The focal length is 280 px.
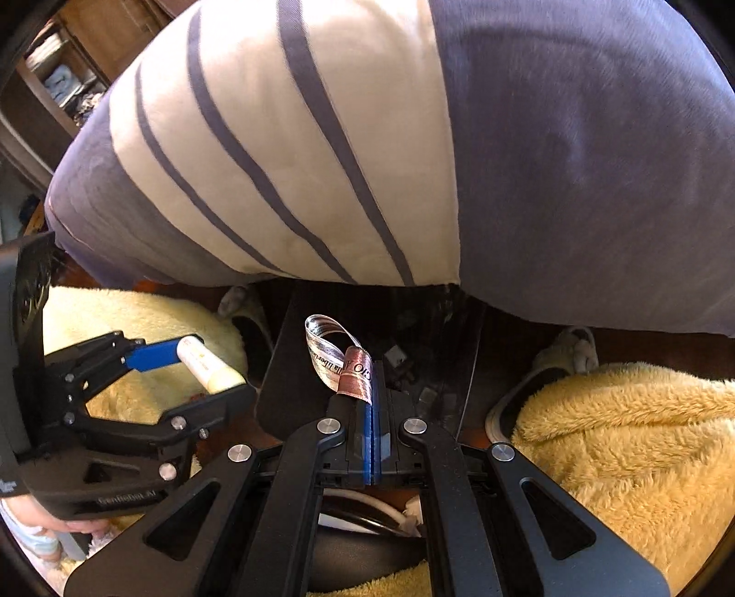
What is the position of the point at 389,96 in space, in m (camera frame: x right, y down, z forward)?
(0.008, -0.069, 0.076)

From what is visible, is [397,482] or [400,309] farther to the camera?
[400,309]

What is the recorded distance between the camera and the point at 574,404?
0.632ft

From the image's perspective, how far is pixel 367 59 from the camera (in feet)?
0.214

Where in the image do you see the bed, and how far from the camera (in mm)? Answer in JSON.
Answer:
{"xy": [321, 137], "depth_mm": 100}

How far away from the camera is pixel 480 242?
5.76 inches

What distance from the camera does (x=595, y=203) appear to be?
8.3cm

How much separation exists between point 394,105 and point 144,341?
0.198 metres

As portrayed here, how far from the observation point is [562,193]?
8.7 centimetres

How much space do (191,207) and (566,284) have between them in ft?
0.822

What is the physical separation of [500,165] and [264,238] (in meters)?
0.154

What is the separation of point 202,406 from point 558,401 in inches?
11.36

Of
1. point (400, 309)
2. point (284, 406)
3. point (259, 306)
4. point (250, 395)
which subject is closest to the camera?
point (250, 395)

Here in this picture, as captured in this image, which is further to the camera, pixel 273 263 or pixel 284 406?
pixel 284 406

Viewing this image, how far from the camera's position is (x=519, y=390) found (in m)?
0.369

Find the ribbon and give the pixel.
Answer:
[337,356]

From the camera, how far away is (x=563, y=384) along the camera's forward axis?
232mm

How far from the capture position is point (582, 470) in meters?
0.147

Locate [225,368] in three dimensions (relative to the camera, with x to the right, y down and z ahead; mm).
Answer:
(-77, 36, 137)

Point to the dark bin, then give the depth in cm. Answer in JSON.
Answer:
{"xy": [294, 367], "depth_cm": 29.5}
